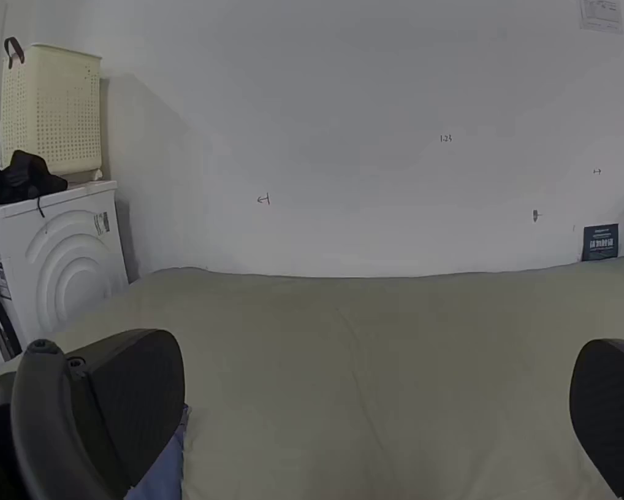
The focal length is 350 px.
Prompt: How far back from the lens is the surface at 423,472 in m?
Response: 0.431 metres

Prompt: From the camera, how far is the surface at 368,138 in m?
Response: 1.105 metres

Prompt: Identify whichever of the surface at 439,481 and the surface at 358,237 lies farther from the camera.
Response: The surface at 358,237

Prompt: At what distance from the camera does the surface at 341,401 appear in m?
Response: 0.609 metres

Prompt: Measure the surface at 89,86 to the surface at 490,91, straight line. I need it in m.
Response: 1.513 metres

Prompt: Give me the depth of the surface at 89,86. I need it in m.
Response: 1.107 metres

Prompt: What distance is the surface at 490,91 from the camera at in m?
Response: 0.972 metres

